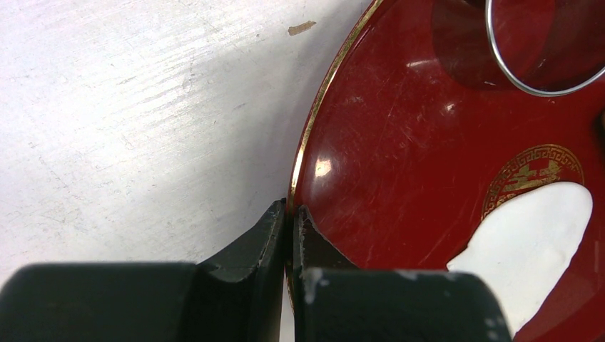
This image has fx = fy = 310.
If you guide a person sharing the camera's view toward the dough by clock directions, with 12 straight ahead, is it closer to 3 o'clock or 9 o'clock? Answer: 3 o'clock
Splitting the image down the middle, would the left piece hold less or more of the gold emblem than the right piece? Answer: less
